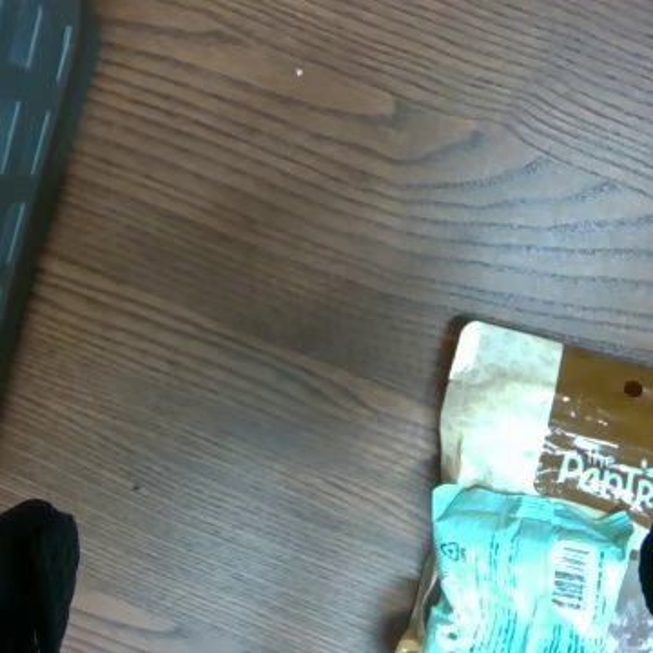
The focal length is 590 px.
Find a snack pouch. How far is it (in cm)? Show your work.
Position in the image: (532, 559)
Edges: (440, 568), (621, 577)
Apparent size = sqrt((621 - 440)^2 + (577 - 568)^2) = 181 px
Actual size ≈ 7.2 cm
Depth = focal length * actual size / apparent size = 590 * 7.2 / 181 = 23.5 cm
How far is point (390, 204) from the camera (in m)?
0.263
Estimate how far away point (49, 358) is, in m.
0.286
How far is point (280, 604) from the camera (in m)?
0.301
